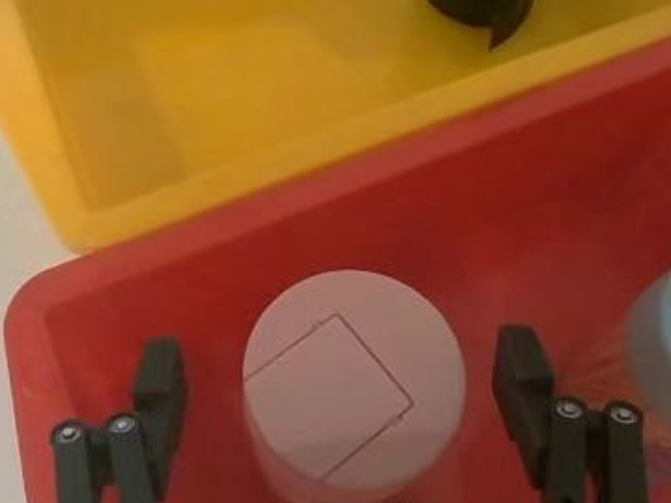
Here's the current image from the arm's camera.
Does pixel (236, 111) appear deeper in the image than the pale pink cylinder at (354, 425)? Yep
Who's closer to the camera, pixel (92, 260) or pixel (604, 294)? Pixel (92, 260)
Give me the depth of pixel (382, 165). 199 millimeters
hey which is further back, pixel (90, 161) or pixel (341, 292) Pixel (90, 161)
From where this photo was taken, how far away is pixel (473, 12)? 295 millimeters
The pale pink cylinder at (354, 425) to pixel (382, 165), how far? 74 millimeters
